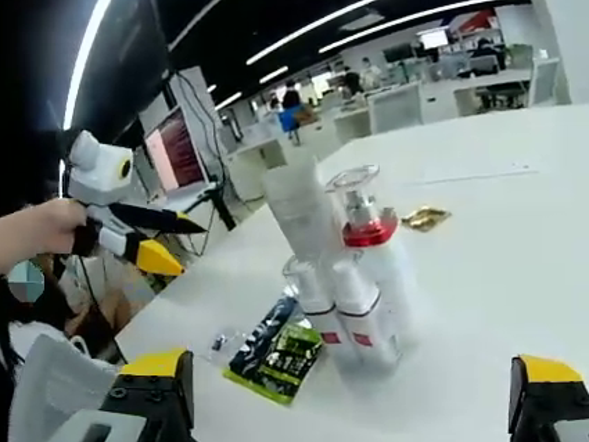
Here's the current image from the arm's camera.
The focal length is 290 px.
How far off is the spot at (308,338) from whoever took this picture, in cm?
Maybe 30.7 cm.
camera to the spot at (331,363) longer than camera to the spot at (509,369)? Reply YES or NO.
YES
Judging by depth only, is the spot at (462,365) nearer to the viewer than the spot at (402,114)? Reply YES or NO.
YES
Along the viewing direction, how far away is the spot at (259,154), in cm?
Roughly 387.9 cm from the viewpoint.
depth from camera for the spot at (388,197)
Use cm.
I'd say 56.1 cm.
